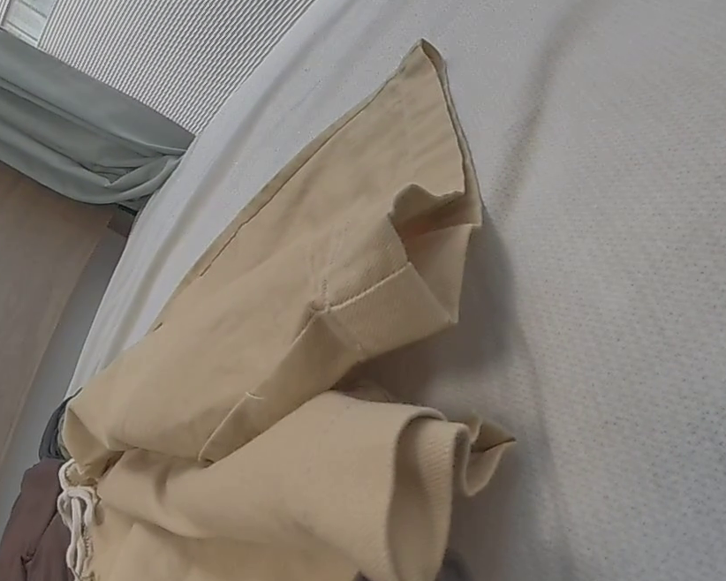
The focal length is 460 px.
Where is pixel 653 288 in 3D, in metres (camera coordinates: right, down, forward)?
(0.064, -0.001, 0.089)

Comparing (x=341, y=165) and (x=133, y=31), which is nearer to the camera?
(x=341, y=165)

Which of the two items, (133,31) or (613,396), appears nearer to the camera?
(613,396)

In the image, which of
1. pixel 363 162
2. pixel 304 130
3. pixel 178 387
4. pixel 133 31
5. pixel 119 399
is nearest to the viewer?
pixel 178 387

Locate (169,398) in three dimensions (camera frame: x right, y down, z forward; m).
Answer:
(-0.065, 0.035, 0.146)

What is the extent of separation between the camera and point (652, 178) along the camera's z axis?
101 mm

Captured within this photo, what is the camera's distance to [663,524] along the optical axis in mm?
67

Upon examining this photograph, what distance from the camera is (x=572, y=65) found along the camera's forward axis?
0.475 ft

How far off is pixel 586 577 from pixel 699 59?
5.42 inches

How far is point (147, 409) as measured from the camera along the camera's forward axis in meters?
0.155

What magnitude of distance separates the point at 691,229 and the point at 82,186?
1437 mm

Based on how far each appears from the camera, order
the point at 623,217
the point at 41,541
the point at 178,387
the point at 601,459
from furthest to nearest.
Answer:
the point at 41,541 → the point at 178,387 → the point at 623,217 → the point at 601,459

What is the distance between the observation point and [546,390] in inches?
3.94

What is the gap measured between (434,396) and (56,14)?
1.470 m

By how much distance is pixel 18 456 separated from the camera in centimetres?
84.4

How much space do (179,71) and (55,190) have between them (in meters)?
0.484

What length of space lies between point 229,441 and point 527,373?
0.085 metres

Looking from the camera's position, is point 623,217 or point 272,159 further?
point 272,159

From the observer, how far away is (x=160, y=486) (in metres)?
0.179

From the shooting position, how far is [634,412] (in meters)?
0.081

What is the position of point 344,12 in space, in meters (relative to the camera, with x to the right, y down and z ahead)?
(-0.030, -0.353, 0.535)

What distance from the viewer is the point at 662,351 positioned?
82 mm

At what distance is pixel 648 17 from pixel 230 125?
0.766 meters
